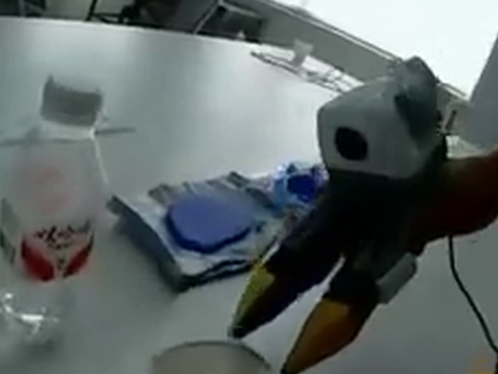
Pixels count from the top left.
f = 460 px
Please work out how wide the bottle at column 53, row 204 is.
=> 2.1 inches
